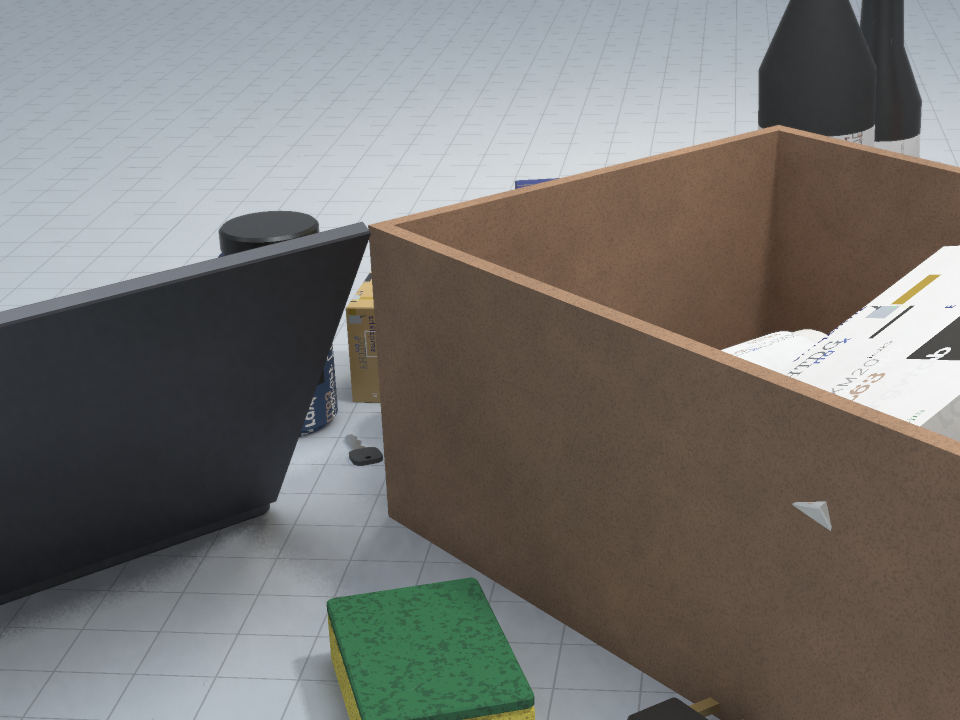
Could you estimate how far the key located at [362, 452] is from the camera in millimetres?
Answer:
1070 millimetres.
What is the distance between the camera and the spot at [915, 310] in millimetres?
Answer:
834 millimetres.
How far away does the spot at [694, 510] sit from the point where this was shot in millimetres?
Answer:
767 millimetres.
